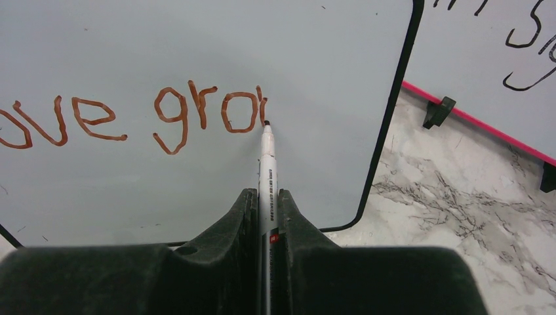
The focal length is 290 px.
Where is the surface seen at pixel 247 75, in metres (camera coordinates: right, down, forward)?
(-0.019, -0.048, 0.162)

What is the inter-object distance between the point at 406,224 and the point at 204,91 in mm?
252

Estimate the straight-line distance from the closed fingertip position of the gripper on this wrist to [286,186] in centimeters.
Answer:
7.7

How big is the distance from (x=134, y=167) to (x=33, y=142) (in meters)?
0.06

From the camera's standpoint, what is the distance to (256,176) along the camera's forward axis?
21.6cm

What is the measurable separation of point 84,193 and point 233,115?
0.422 ft

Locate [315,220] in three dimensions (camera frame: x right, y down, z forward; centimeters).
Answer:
(3.2, 5.5, 26.0)

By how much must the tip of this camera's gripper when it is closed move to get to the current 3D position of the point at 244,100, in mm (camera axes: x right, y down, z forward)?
(-16, -55, 23)

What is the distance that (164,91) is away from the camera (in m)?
0.16

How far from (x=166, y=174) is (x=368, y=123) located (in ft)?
0.48

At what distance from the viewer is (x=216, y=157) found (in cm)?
19.9

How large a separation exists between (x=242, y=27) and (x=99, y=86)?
0.283 feet

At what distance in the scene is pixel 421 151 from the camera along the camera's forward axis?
0.33 m

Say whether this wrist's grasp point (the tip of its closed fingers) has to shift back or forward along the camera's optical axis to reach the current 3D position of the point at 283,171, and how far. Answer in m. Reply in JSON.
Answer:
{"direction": "forward", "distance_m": 0.066}

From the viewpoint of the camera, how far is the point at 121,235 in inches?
9.52

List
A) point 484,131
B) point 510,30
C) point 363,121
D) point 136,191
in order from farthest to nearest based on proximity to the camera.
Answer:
point 484,131 > point 510,30 > point 136,191 > point 363,121

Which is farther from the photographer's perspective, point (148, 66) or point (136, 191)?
point (136, 191)

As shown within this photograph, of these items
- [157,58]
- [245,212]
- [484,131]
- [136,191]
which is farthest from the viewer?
[484,131]

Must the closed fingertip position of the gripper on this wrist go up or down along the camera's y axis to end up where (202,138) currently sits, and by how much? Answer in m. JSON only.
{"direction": "up", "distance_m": 0.033}

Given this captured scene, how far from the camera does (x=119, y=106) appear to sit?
6.50 inches

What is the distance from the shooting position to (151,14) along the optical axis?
0.448ft

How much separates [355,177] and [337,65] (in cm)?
9.7

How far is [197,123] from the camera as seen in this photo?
179 mm

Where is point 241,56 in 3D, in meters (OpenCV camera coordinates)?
(-0.021, -0.057, 0.155)

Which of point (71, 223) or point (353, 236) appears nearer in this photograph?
point (71, 223)

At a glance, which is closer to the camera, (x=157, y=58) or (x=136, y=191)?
(x=157, y=58)

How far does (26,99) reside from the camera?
0.514 feet
